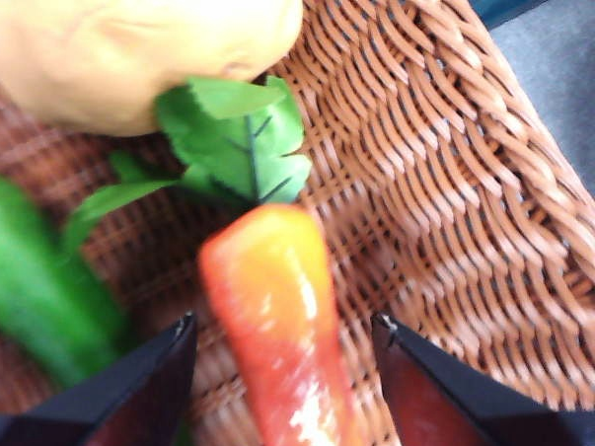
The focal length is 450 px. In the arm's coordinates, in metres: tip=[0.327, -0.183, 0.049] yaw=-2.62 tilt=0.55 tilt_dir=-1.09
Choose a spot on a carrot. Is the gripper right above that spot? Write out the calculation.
Carrot: pixel (280, 334)
Going straight down, the gripper lands at: (286, 328)
Error right in the image ≈ -0.002 m
Error up in the image ≈ -0.001 m
Image right, in the arm's axes = (cos(yaw), sin(yaw)) = (cos(-2.62), sin(-2.62)) = (-0.867, -0.498)
Image up, in the arm's axes = (-sin(yaw), cos(yaw)) = (0.498, -0.867)
Move = error right × image right + error up × image up = -0.002 × (-0.867, -0.498) + (-0.001) × (0.498, -0.867) = (0.001, 0.002) m
New position = tip + move = (0.327, -0.183) + (0.001, 0.002) = (0.328, -0.181) m
Length of the move = √(0.001² + 0.002²) = 0.002 m
Lined up (within 0.02 m)? 0.002 < 0.02, so yes
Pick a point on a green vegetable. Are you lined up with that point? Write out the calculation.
Green vegetable: pixel (23, 265)
Going straight down, the gripper lands at: (286, 328)
Error right in the image ≈ -0.076 m
Error up in the image ≈ 0.018 m
Image right, in the arm's axes = (cos(yaw), sin(yaw)) = (cos(-2.62), sin(-2.62)) = (-0.867, -0.498)
Image up, in the arm's axes = (-sin(yaw), cos(yaw)) = (0.498, -0.867)
Move = error right × image right + error up × image up = -0.076 × (-0.867, -0.498) + 0.018 × (0.498, -0.867) = (0.075, 0.022) m
New position = tip + move = (0.327, -0.183) + (0.075, 0.022) = (0.402, -0.161) m
Length of the move = √(0.075² + 0.022²) = 0.078 m
Lined up (within 0.02 m)? 0.078 ≥ 0.02, so no
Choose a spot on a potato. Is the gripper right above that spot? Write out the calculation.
Potato: pixel (132, 59)
Going straight down, the gripper lands at: (286, 328)
Error right in the image ≈ -0.041 m
Error up in the image ≈ 0.071 m
Image right, in the arm's axes = (cos(yaw), sin(yaw)) = (cos(-2.62), sin(-2.62)) = (-0.867, -0.498)
Image up, in the arm's axes = (-sin(yaw), cos(yaw)) = (0.498, -0.867)
Move = error right × image right + error up × image up = -0.041 × (-0.867, -0.498) + 0.071 × (0.498, -0.867) = (0.071, -0.041) m
New position = tip + move = (0.327, -0.183) + (0.071, -0.041) = (0.398, -0.224) m
Length of the move = √(0.071² + (-0.041)²) = 0.082 m
Lined up (within 0.02 m)? 0.082 ≥ 0.02, so no
